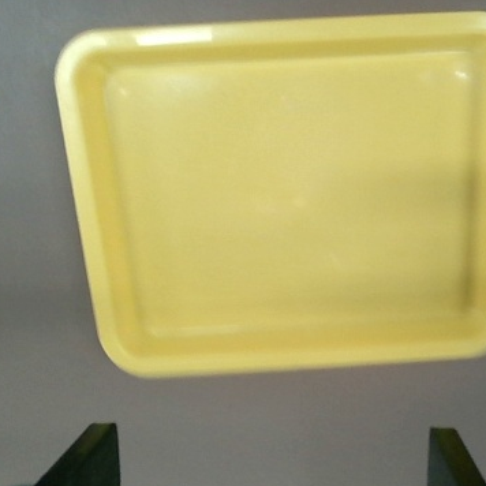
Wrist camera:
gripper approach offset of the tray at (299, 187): 10.6 in
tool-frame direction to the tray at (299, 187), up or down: up
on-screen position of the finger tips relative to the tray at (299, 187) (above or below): below
